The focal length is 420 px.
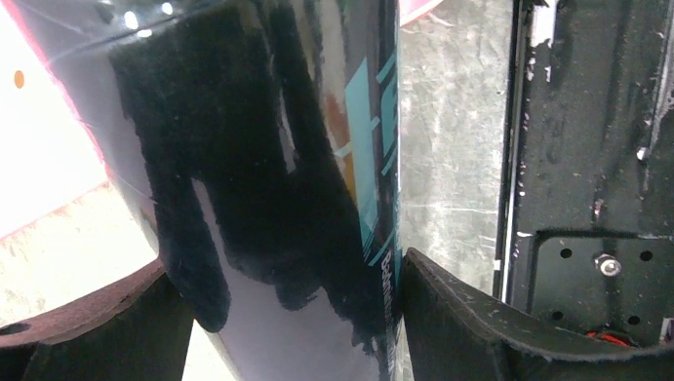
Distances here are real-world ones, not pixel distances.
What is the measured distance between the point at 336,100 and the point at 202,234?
0.037 meters

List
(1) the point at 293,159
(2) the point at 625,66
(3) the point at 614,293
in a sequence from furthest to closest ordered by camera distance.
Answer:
(3) the point at 614,293 > (2) the point at 625,66 > (1) the point at 293,159

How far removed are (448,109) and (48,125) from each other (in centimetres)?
25.1

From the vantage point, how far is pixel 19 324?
0.075m

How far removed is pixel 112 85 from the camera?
63 mm

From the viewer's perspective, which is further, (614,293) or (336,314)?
(614,293)

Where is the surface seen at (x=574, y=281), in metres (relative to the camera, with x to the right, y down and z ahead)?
(0.137, 0.053, 0.246)

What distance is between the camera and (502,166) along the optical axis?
244 millimetres

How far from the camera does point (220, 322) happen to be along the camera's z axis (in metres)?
0.106

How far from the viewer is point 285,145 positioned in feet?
0.241

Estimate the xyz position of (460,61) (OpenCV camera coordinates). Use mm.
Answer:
(67, -70, 234)

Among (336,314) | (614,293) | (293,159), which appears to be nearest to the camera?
(293,159)

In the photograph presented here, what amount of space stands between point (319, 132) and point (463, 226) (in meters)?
0.202

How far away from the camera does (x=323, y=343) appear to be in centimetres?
10.8

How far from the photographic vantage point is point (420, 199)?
258 millimetres

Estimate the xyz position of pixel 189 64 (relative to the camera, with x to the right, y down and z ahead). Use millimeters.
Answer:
(-21, -18, 61)

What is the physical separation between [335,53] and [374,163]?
0.086 feet

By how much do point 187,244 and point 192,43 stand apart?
43 millimetres

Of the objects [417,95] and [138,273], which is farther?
[417,95]

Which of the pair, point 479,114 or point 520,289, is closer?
point 479,114

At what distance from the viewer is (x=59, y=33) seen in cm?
5.9

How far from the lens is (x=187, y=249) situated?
8.7 centimetres

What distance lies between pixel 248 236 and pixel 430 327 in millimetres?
57
